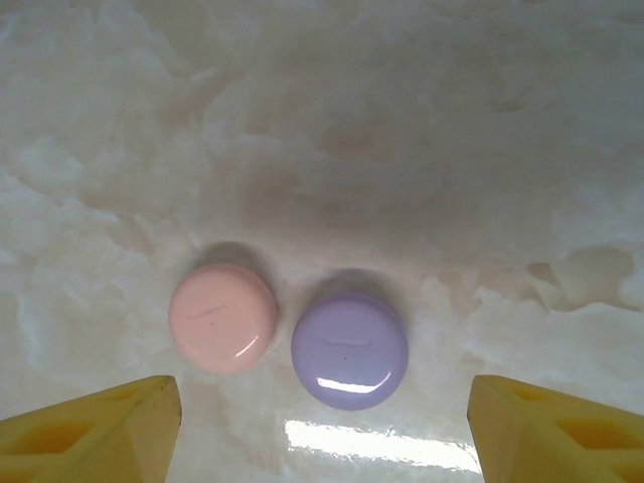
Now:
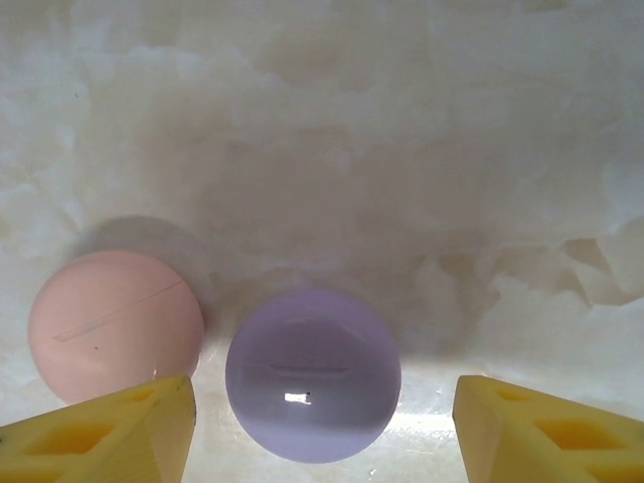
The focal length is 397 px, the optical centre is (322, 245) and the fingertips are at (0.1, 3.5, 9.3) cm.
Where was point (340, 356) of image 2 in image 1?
[366, 333]
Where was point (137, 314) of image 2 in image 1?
[238, 303]
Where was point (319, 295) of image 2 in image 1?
[354, 295]
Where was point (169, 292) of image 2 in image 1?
[257, 291]
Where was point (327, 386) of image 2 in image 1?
[358, 354]
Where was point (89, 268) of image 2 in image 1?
[208, 273]
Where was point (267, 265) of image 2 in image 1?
[320, 276]
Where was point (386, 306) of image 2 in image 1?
[401, 306]
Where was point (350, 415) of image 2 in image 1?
[371, 372]
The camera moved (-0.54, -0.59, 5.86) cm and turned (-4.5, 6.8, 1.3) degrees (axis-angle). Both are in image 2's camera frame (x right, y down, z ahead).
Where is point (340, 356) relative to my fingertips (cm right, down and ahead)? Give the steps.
In image 1: (366, 333)
Lens distortion: small
Corrected for the turn = (366, 333) rotated by (4.5, -6.8, -1.3) degrees = (320, 300)
Shift in y = 300 − 356 = -56 px
Pixels from centre = 300 − 245 = 55 px
Depth = (focal length × move down − pixels from centre × move ahead) / shift = (397 × (-0.59) − 55 × 5.86) / (-56) = (-234.23 − 322.3) / (-56) = -556.53 / (-56) = 9.9 cm
Right of the camera = (x − centre x) × depth / focal length = (340 − 322) × 9.9 / 397 = 0.4 cm
Down from the camera = (y − centre y) × depth / focal length = (356 − 245) × 9.9 / 397 = 2.8 cm
From the fingertips = (right, down, depth) − fingertips = (0.4, 2.8, 9.9) − (0.1, 3.5, 9.3) = (0.3, -0.7, 0.6) cm
Would the fingertips close on that exact spot? maybe
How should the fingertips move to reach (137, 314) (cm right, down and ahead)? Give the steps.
In image 1: (238, 303)
Lens distortion: small
Corrected for the turn = (238, 303) rotated by (4.5, -6.8, -1.3) degrees = (189, 275)
Shift in x = 189 − 137 = 52 px
Pixels from centre = 189 − 322 = -133 px
Depth = (focal length × move right − pixels from centre × move ahead) / shift = (397 × (-0.54) − (-133) × 5.86) / 52 = (-214.38 − (-779.38)) / 52 = 565 / 52 = 10.9 cm
Right of the camera = (x − centre x) × depth / focal length = (137 − 322) × 10.9 / 397 = -5.1 cm
Down from the camera = (y − centre y) × depth / focal length = (314 − 245) × 10.9 / 397 = 1.9 cm
From the fingertips = (right, down, depth) − fingertips = (-5.1, 1.9, 10.9) − (0.1, 3.5, 9.3) = (-5.2, -1.6, 1.6) cm
Would the fingertips close on that exact spot? no
